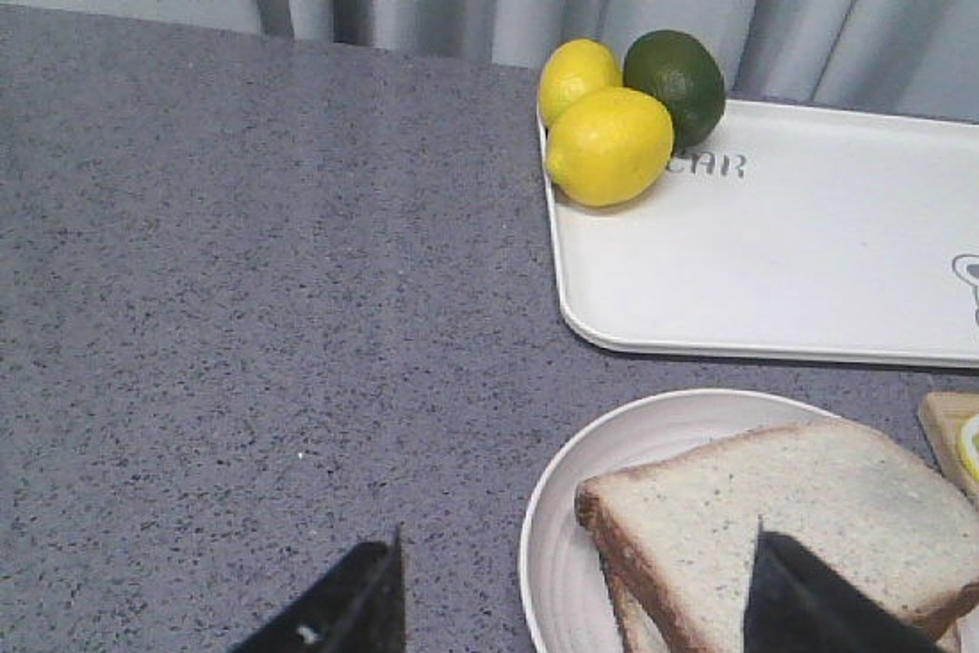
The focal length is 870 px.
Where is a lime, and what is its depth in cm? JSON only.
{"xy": [667, 63], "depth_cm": 54.9}
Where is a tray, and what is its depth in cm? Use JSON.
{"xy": [830, 236], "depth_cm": 55.4}
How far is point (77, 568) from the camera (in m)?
0.32
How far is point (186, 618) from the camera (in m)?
0.32
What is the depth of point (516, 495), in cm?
37.7
